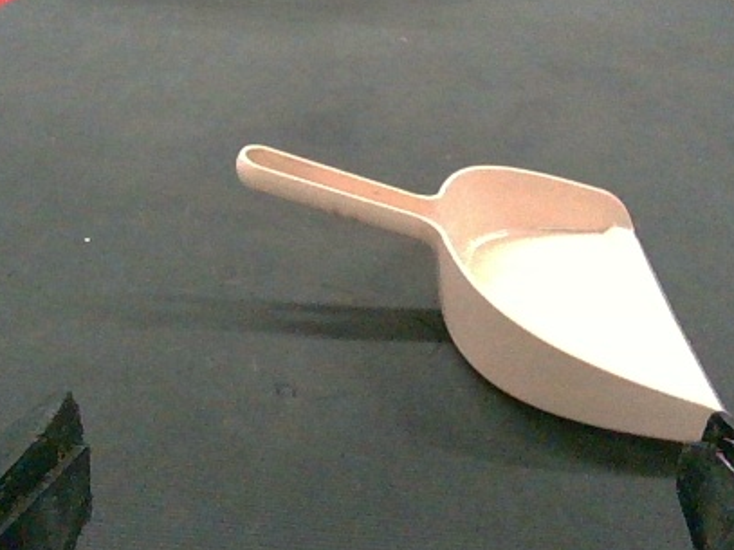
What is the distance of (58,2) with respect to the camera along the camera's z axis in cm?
108.9

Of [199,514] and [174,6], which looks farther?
[174,6]

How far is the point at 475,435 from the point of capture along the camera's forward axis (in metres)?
0.384

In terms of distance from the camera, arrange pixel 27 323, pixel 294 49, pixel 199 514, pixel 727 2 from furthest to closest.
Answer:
pixel 727 2 > pixel 294 49 > pixel 27 323 > pixel 199 514

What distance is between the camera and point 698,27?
1186 millimetres

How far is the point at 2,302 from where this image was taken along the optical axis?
1.469 ft

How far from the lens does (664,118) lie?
82.1 cm

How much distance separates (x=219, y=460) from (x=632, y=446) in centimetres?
21.2

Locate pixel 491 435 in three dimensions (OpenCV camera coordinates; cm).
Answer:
(6.5, 8.4, 38.5)

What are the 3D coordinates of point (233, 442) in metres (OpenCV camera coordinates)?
(-0.068, 0.085, 0.368)

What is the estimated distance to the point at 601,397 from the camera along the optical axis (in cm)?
37.3

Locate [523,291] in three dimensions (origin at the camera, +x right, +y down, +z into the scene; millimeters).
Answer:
(104, 10, 489)

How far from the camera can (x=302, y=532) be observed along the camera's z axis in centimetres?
32.9

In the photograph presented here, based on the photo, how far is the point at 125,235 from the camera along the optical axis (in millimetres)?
525

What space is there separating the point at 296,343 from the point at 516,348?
13.2 centimetres

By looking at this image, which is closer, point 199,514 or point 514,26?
point 199,514

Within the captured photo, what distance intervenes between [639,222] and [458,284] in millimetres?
267

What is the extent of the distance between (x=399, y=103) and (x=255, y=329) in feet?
1.429

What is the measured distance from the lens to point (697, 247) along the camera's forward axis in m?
0.567

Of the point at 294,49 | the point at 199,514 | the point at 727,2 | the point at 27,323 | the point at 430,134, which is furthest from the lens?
the point at 727,2

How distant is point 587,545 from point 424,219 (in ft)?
0.622

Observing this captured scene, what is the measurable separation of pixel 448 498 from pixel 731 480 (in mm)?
268

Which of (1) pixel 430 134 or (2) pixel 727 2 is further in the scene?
(2) pixel 727 2
